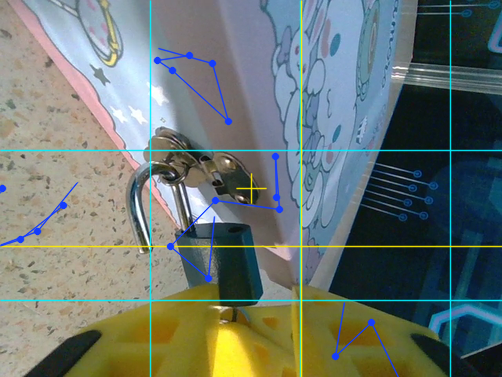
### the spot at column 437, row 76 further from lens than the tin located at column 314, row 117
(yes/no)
Yes

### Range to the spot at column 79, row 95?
104 mm

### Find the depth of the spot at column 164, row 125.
84 mm

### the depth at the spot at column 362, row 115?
136 mm

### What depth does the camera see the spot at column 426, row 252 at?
655 mm

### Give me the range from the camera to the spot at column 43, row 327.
118 mm

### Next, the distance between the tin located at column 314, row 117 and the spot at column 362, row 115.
58 mm

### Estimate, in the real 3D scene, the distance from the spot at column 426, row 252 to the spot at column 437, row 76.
429 mm

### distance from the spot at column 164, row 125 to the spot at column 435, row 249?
720 mm

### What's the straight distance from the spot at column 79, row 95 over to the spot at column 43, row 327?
90 mm

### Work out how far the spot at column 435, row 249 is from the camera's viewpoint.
650 mm

